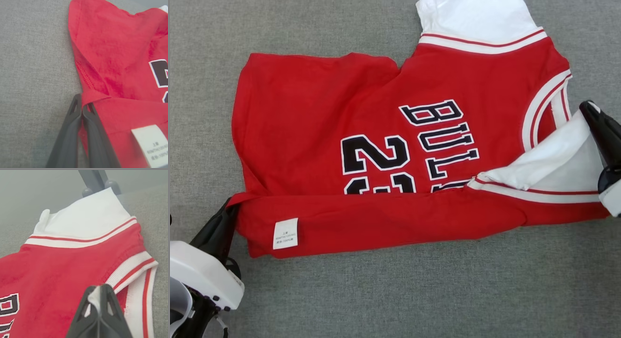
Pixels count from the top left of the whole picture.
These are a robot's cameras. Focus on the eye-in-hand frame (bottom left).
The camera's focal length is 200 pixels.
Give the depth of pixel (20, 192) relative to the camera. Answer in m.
0.71 m
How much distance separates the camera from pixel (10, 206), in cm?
79 cm
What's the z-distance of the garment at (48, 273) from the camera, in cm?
21 cm
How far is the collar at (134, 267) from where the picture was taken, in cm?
16 cm
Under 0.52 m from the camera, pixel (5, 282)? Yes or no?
Yes
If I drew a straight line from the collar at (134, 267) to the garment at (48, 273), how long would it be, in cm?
9 cm
